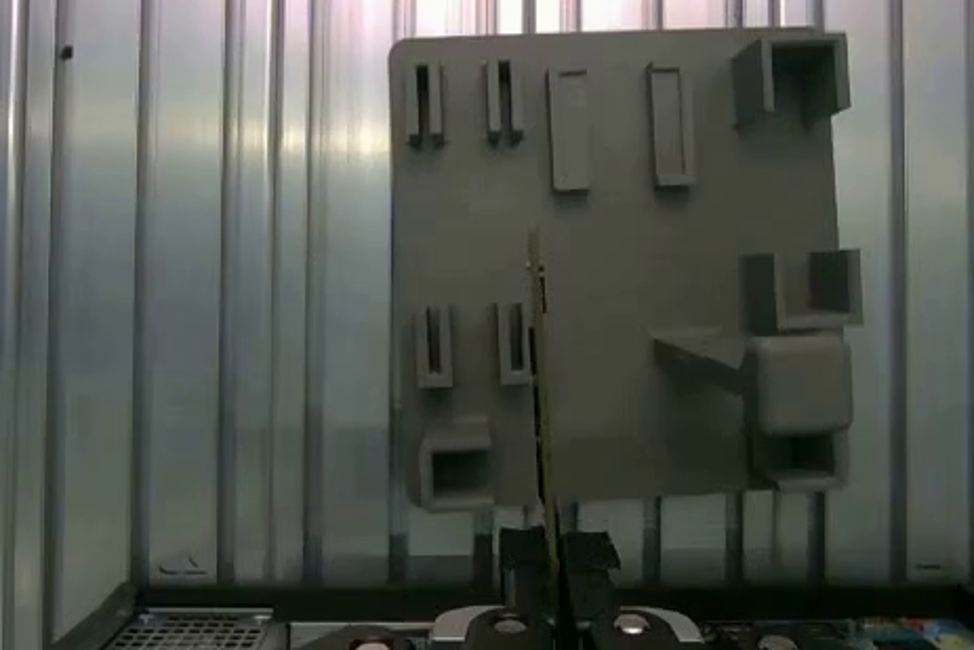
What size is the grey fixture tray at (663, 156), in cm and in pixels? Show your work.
True span ≈ 20.4 cm
Edge pixels: (394, 275), (857, 258)
Apparent span = √((857 − 394)² + (275 − 258)²) = 463 px
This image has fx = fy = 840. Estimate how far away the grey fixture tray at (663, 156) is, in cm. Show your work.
Depth = focal length × true span / apparent span = 840 × 20.4 / 463 = 37.0 cm
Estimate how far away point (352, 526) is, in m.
0.385
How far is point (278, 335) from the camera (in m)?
0.387
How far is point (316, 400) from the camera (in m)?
0.387
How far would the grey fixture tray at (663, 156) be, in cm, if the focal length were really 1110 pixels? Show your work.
Depth = focal length × true span / apparent span = 1110 × 20.4 / 463 = 48.9 cm
